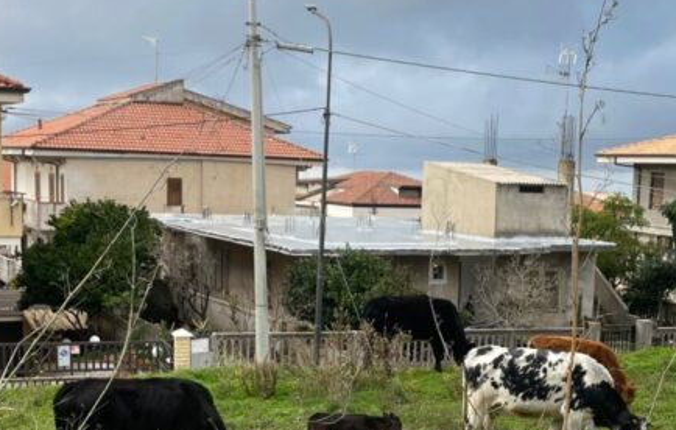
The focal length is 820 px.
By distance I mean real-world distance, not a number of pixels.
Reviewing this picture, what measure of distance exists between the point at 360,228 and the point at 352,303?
1124 cm

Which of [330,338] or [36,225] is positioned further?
[36,225]

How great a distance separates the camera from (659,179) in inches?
1322

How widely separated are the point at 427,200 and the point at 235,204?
32.5 feet

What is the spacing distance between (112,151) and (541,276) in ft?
61.1

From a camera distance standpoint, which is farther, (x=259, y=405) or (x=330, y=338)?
(x=330, y=338)

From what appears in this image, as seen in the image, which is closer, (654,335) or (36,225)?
(654,335)

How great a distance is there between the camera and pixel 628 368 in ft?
45.0

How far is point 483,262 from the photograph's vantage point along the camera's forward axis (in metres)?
23.3

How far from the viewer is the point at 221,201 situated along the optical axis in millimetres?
34881

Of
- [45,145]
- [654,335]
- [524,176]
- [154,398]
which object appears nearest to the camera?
[154,398]

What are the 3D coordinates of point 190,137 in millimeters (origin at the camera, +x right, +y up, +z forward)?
(-6264, 3314, 36079)

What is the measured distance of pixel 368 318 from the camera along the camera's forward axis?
1540cm

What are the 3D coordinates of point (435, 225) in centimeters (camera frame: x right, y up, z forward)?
(339, -35, 2809)

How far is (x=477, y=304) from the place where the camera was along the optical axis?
22.9m

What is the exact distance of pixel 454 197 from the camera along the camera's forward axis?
2699 cm

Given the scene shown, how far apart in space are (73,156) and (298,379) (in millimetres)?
22641

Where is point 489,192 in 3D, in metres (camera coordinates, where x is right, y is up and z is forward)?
(4.77, 0.71, 25.24)

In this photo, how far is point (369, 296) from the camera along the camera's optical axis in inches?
754

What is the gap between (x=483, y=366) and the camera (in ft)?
30.2

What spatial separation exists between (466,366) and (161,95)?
33.9 m

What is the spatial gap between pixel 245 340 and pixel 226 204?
730 inches

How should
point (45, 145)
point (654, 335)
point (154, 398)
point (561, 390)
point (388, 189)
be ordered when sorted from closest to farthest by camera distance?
point (154, 398) < point (561, 390) < point (654, 335) < point (45, 145) < point (388, 189)
